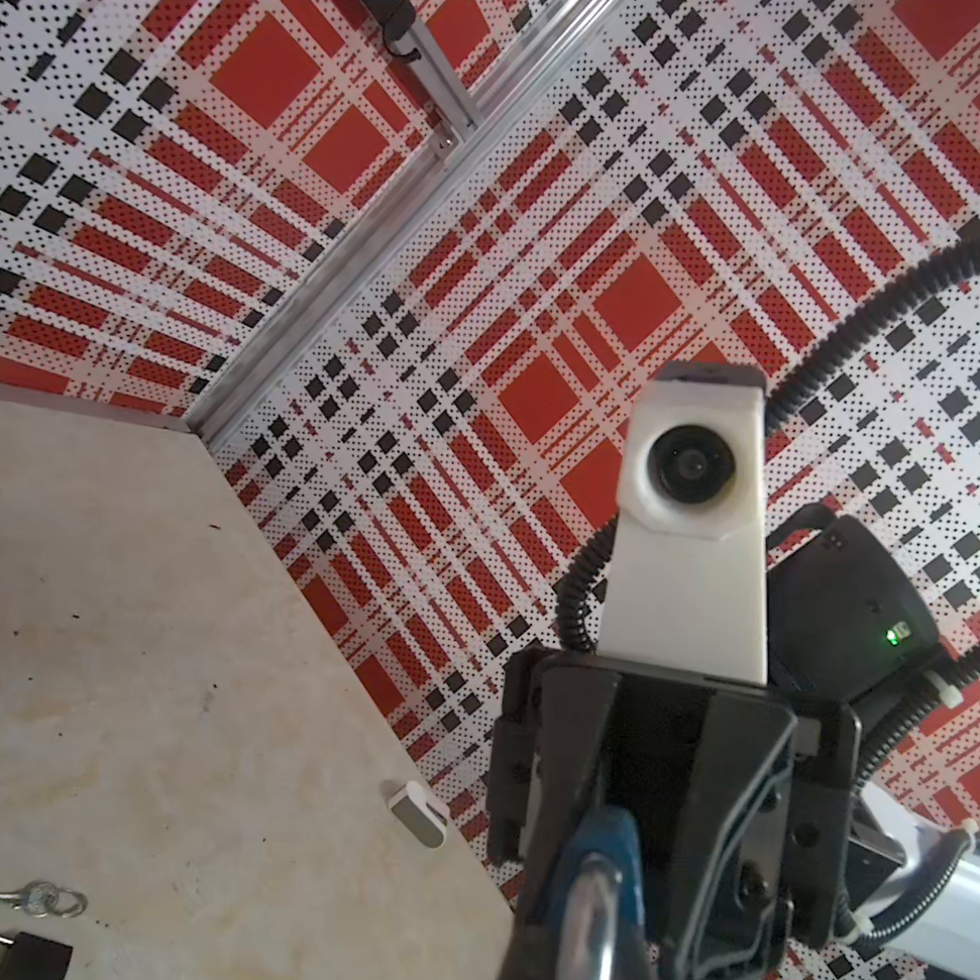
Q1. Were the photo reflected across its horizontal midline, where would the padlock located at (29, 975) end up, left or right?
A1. Left

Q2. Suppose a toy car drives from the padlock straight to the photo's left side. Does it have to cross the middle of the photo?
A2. No

